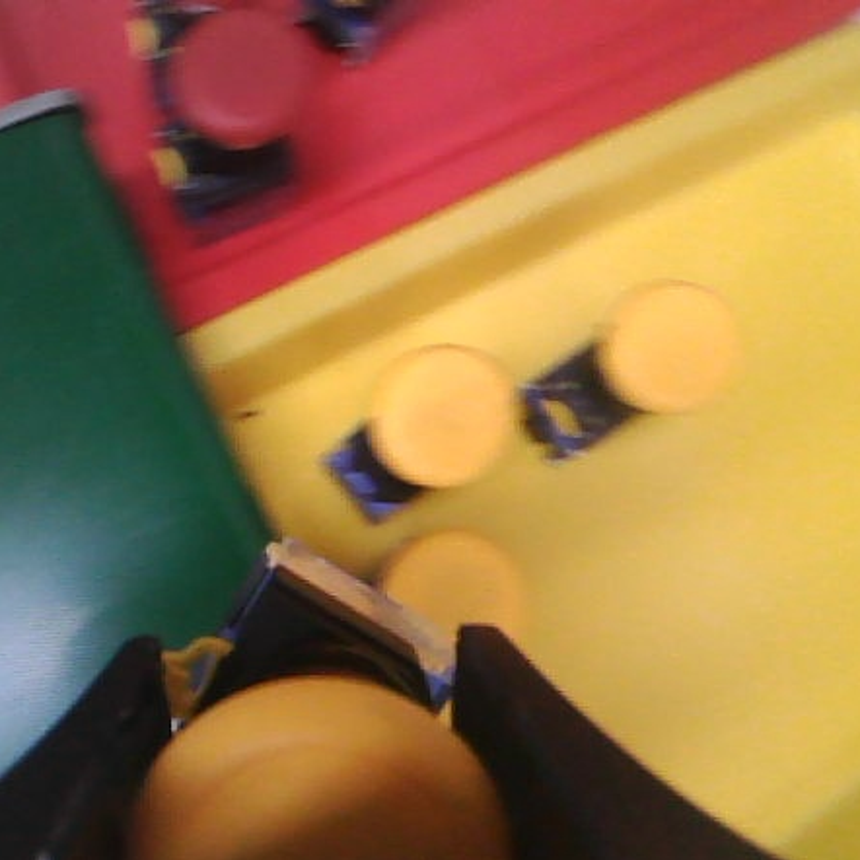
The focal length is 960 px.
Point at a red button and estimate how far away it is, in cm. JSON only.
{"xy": [242, 63], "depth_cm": 25.7}
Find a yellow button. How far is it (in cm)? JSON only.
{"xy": [440, 423], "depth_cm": 24.4}
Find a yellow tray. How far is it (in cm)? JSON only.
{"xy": [726, 565], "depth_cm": 33.0}
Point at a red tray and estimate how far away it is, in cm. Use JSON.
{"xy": [485, 88], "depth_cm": 35.2}
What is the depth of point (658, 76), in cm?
33.2
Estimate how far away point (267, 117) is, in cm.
25.7
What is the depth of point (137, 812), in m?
0.087
